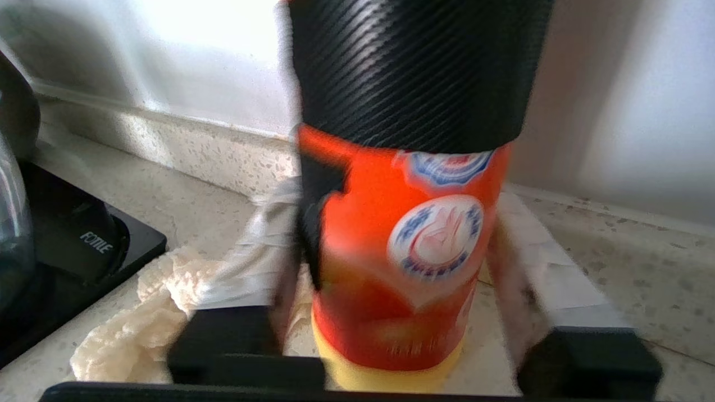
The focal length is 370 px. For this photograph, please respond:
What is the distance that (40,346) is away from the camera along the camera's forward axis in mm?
172

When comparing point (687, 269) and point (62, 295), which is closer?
point (687, 269)

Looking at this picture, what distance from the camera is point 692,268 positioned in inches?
4.60

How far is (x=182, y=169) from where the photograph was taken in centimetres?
29.4

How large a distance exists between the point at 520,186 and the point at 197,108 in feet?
0.720

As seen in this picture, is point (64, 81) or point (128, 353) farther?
point (64, 81)

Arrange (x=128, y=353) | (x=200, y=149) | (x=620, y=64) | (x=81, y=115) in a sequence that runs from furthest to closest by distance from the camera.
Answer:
(x=81, y=115), (x=200, y=149), (x=128, y=353), (x=620, y=64)

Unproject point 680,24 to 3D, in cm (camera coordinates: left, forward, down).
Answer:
(-9.1, 10.2, -5.0)

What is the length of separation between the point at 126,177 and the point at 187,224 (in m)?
0.108

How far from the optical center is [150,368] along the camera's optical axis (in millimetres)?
152

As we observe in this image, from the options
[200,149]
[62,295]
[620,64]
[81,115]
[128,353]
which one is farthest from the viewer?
[81,115]

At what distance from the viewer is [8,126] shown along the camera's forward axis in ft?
0.994

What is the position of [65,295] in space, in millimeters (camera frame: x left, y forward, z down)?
(155, 191, 50)

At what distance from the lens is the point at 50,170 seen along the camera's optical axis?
32.8 cm

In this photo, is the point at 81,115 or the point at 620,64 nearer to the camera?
the point at 620,64

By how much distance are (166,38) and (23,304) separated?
0.174 m

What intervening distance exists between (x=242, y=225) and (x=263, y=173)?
0.036 meters

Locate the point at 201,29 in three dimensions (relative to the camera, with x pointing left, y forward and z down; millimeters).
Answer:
(91, 214, -101)

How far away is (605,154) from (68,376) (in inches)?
9.35

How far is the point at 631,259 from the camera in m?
0.126

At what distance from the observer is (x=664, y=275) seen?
0.121 metres

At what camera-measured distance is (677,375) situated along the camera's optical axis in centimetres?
12.4

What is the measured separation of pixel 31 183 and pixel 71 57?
0.395 feet
